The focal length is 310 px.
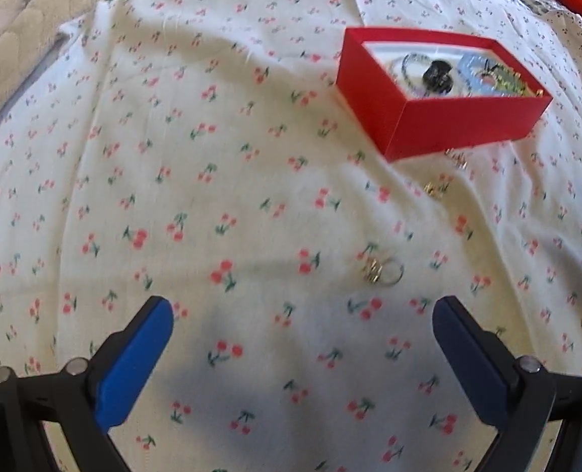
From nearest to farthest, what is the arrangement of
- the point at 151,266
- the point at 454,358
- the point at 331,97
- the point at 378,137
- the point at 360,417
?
the point at 454,358 < the point at 360,417 < the point at 151,266 < the point at 378,137 < the point at 331,97

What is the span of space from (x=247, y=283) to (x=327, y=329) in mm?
49

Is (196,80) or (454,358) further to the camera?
(196,80)

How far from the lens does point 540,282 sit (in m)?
0.168

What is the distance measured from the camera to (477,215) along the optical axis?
7.42 inches

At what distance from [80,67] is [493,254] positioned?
46.4 centimetres

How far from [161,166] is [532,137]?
33.2cm

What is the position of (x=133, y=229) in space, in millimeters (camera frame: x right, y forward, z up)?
(-99, 179, 3)

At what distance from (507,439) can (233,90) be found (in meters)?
0.256

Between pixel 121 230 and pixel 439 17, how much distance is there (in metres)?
0.435

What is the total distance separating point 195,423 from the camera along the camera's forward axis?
0.133m

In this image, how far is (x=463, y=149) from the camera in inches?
8.39

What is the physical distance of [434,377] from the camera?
143 millimetres

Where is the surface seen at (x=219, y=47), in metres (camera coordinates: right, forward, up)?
(-0.064, 0.229, 0.163)

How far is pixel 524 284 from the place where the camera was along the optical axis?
168 mm

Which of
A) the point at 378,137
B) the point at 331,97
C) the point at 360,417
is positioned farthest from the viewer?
the point at 331,97

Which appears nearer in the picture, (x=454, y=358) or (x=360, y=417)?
(x=454, y=358)

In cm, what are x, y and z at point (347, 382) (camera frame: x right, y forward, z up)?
(2.8, 14.3, -7.4)

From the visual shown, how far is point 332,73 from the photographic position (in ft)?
0.794

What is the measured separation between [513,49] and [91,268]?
0.512m

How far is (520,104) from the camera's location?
178mm

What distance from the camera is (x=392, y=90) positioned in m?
0.164
